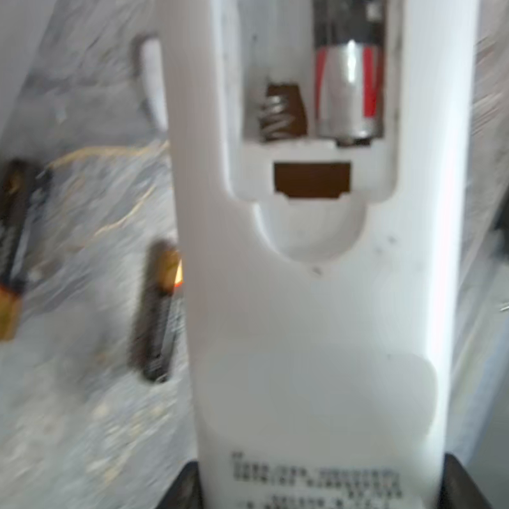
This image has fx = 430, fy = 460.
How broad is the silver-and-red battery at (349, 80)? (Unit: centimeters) roughly 1.0 centimeters
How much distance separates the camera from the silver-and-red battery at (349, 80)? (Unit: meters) Roughly 0.066 meters from the viewpoint.
